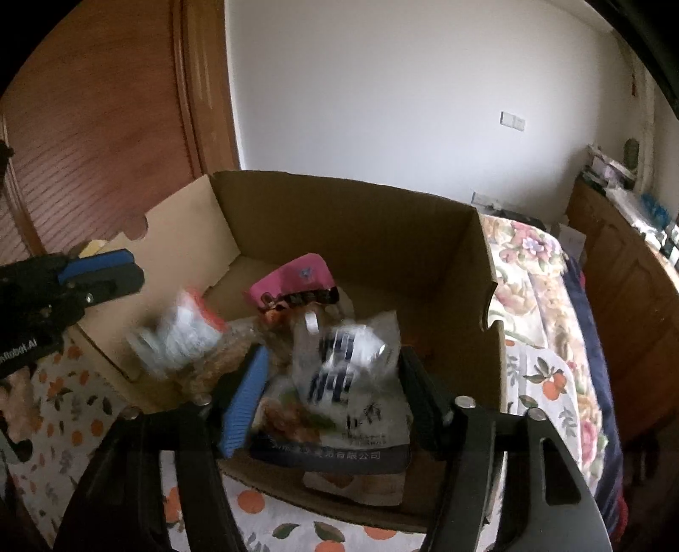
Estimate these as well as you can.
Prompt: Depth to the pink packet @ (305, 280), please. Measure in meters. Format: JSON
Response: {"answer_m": 0.217}

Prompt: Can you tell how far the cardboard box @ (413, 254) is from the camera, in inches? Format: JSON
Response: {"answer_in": 9.9}

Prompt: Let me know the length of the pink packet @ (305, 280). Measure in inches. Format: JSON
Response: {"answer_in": 2.7}

